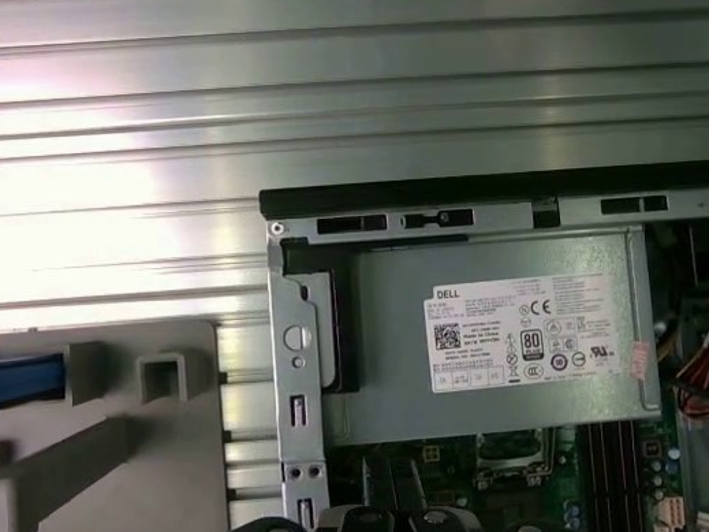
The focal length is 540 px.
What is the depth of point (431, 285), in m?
0.217
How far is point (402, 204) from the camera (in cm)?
20.8
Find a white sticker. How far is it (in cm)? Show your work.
Pixel: (533, 330)
Edge pixels: (428, 340), (615, 323)
Size in the image = √((615 - 428)² + (340 - 323)²) = 188 px
Actual size ≈ 7.7 cm
Distance from the camera = focal length · actual size / size in the image = 540 · 7.7 / 188 = 22.1 cm
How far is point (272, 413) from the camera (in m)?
0.370
